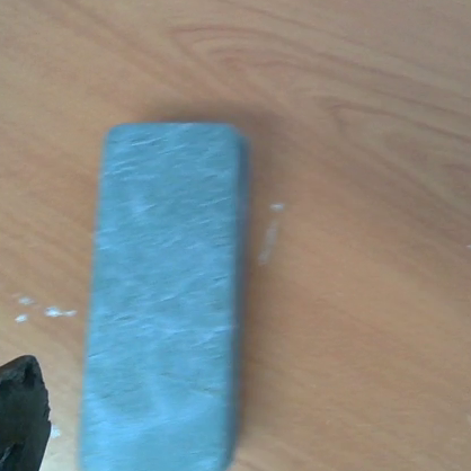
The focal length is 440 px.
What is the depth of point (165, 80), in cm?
24.6
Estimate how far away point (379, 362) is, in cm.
21.8
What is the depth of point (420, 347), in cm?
21.8
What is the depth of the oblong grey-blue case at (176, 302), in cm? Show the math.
Physical size ≈ 6.7 cm
Opposite edges: (91, 299), (241, 306)
Apparent size = √((241 - 91)² + (306 - 299)²) = 150 px
Distance from the camera = focal length × physical size / apparent size = 440 × 6.7 / 150 = 19.7 cm
